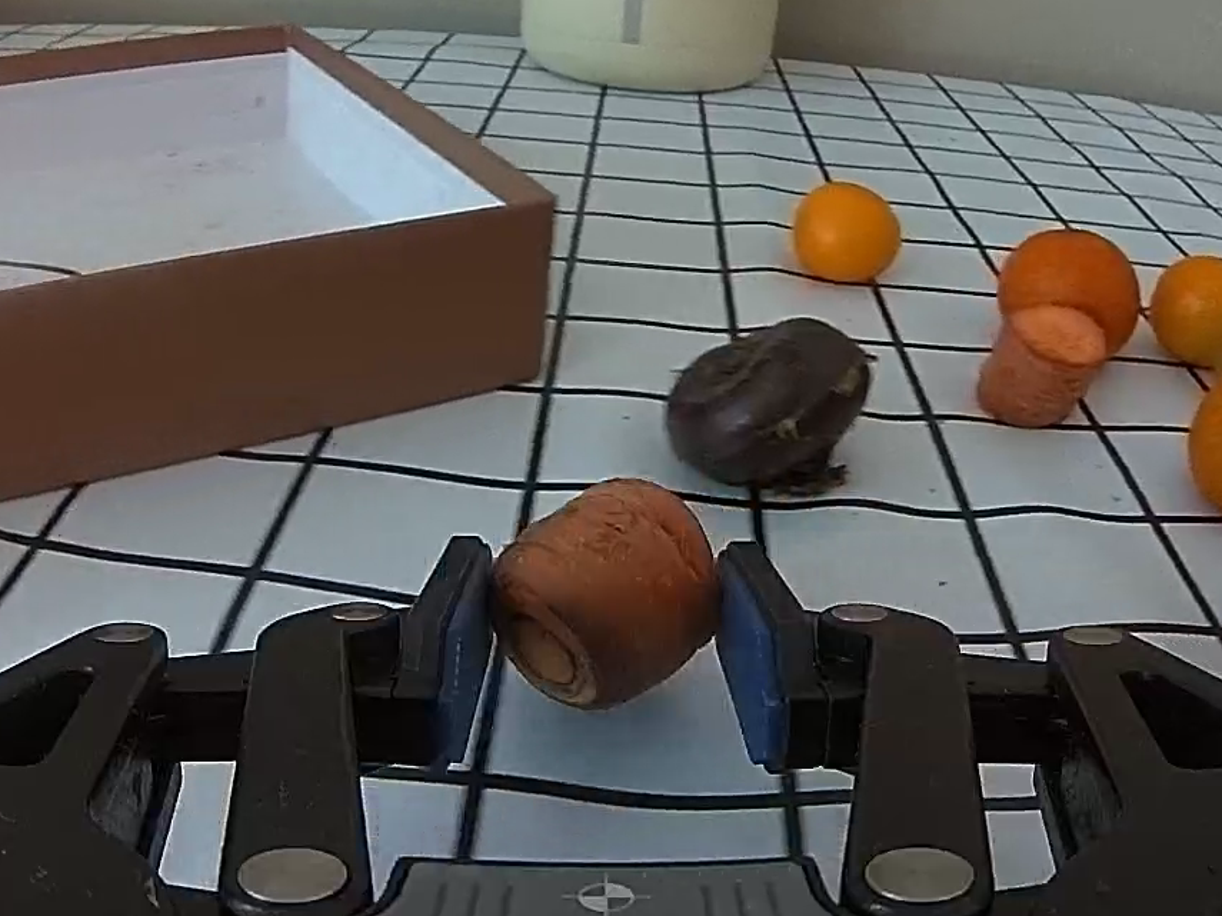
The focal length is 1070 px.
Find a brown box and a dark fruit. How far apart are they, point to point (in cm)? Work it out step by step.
Brown box: pixel (135, 312), depth ≈ 19.5 cm
Dark fruit: pixel (762, 409), depth ≈ 20.8 cm
Difference in the image plane ≈ 12.4 cm
Depth difference = 20.8 - 19.5 = 1.3 cm
Distance = sqrt(difference in the image plane^2 + depth difference^2) = sqrt(12.4^2 + 1.3^2) = 12.5 cm
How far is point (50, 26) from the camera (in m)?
0.615
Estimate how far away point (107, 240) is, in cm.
30.8
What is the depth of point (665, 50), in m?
0.500
